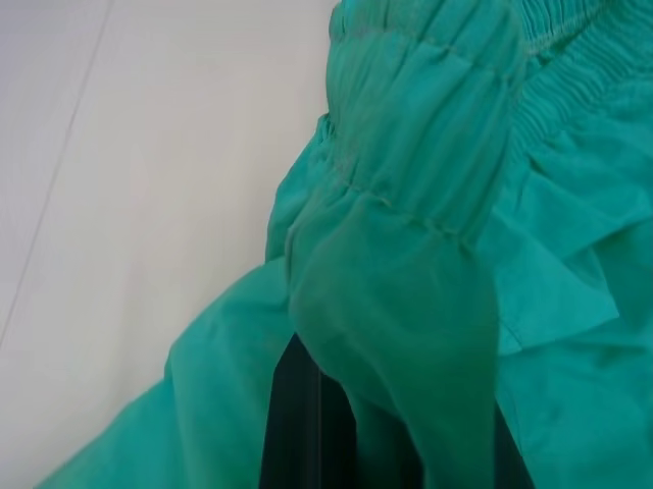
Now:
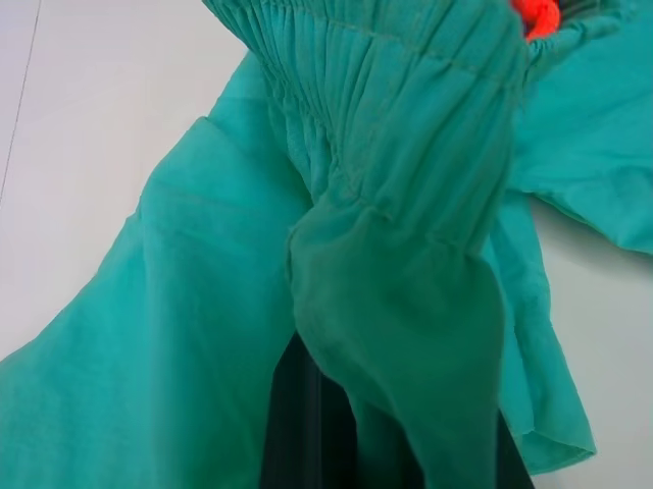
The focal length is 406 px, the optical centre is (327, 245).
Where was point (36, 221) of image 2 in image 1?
[59, 293]
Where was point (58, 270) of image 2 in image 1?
[78, 342]
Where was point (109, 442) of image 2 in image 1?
out of view
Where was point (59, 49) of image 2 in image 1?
[94, 136]
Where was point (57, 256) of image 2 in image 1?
[78, 328]
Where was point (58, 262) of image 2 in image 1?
[79, 334]
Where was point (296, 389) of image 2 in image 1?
on the gripper
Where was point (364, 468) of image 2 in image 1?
on the gripper
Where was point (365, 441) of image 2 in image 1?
on the gripper
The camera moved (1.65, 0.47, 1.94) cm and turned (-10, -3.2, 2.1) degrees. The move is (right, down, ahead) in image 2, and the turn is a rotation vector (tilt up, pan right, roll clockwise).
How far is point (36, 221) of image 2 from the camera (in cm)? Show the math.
Same point in image 1: (59, 293)
Lens distortion: small
With the camera's turn undone = (59, 293) rotated by (10, 3.2, -2.1) degrees = (93, 230)
Disparity in x = 93 − 36 = 57 px
Pixels from centre = 93 − 327 = -234 px
Depth = (focal length × move right − pixels from centre × move ahead) / disparity = (406 × 1.65 − (-234) × 1.94) / 57 = (669.9 − (-453.96)) / 57 = 1123.86 / 57 = 19.7 cm
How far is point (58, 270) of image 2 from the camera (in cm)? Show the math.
Same point in image 1: (78, 342)
Lens distortion: small
With the camera's turn undone = (78, 342) rotated by (10, 3.2, -2.1) degrees = (117, 276)
Disparity in x = 117 − 58 = 59 px
Pixels from centre = 117 − 327 = -210 px
Depth = (focal length × move right − pixels from centre × move ahead) / disparity = (406 × 1.65 − (-210) × 1.94) / 59 = (669.9 − (-407.4)) / 59 = 1077.3 / 59 = 18.3 cm
